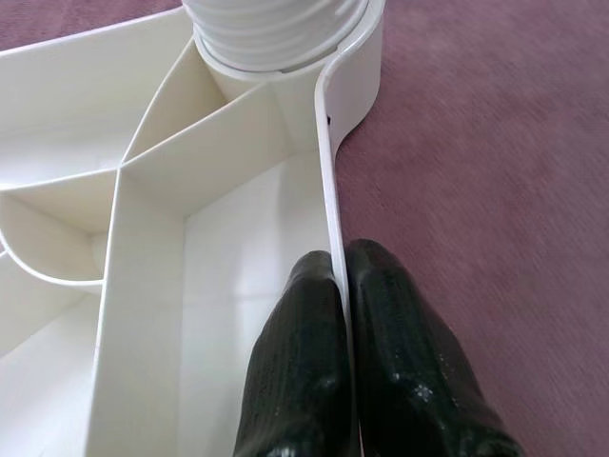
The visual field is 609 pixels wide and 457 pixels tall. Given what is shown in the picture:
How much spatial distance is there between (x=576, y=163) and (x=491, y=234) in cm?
3.9

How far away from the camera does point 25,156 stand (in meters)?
0.211

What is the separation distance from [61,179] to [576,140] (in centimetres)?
18.7

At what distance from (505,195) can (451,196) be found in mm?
17

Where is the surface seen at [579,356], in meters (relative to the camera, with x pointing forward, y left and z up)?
(0.110, -0.077, -0.037)

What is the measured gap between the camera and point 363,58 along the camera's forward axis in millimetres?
136

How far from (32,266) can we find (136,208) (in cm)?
4.3

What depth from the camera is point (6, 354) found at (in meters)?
0.167

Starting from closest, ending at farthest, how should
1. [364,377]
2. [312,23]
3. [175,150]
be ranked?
[364,377] < [312,23] < [175,150]

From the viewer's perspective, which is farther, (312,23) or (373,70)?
(373,70)

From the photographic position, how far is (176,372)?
140 mm

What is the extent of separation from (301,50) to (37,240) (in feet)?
0.409

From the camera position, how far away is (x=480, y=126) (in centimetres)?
14.4

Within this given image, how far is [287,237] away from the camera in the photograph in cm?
15.0

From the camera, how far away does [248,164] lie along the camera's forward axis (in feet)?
0.526

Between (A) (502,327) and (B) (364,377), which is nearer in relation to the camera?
(B) (364,377)

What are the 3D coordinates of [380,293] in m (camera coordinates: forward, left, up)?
(0.068, -0.013, -0.012)

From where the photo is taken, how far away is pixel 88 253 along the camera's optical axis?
166 millimetres

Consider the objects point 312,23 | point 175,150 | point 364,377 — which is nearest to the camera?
point 364,377

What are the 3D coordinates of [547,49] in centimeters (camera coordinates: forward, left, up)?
(15.1, -9.3, 6.9)

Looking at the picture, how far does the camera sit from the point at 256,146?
0.155 metres

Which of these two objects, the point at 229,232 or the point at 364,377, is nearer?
the point at 364,377

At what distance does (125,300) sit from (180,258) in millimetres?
35
